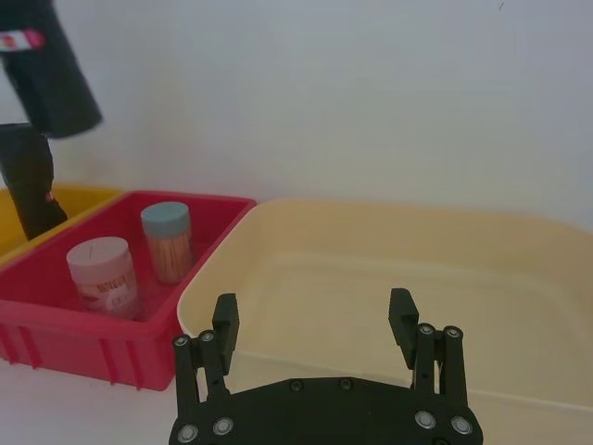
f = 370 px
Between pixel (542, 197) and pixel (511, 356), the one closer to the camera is pixel (511, 356).
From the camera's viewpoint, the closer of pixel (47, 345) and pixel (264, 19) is pixel (47, 345).
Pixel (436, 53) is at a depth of 13.6 in.
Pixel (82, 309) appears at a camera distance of 14.4 in.
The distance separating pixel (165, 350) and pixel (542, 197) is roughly 15.2 in.
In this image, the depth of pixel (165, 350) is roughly 10.6 in.
